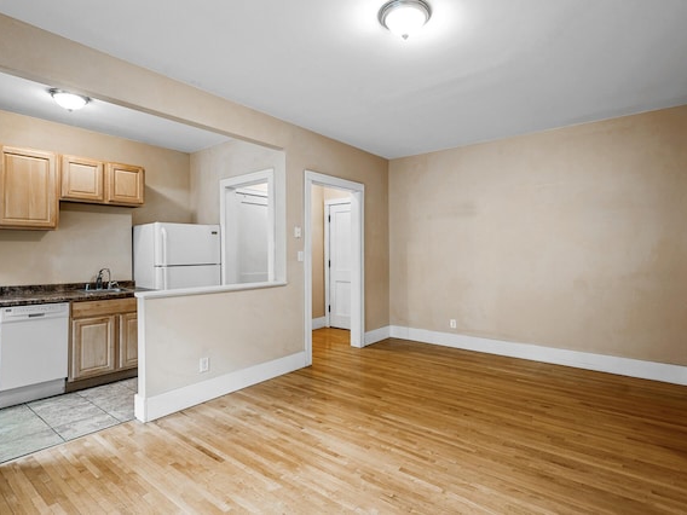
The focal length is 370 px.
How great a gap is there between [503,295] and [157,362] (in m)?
3.86

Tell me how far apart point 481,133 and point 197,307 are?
370 centimetres

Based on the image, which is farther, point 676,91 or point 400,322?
point 400,322

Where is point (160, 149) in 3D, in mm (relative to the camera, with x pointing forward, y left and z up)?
(5142, 2461, 1459)

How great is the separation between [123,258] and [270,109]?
2689mm

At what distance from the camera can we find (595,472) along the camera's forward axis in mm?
2144

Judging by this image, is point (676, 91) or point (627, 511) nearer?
point (627, 511)

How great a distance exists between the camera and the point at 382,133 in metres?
4.44

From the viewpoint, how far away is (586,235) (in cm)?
402

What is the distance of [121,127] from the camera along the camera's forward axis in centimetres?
433

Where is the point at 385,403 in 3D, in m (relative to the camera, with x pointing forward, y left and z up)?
(3.24, -0.37, -1.28)

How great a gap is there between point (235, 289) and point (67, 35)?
223 centimetres

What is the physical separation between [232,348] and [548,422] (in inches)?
110

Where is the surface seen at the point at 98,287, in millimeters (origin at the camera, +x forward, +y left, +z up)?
(4483, 2849, -348)

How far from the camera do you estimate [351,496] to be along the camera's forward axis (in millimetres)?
2013

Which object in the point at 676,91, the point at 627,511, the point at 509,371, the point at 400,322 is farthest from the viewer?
the point at 400,322

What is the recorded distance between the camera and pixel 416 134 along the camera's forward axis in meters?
4.48

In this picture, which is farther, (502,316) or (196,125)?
(502,316)

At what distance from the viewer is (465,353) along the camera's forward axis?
4.74 m

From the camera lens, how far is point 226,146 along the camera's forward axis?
489cm

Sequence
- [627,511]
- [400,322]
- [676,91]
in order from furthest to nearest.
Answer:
[400,322], [676,91], [627,511]

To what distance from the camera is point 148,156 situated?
501 centimetres

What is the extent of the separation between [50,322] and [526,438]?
4.20 m
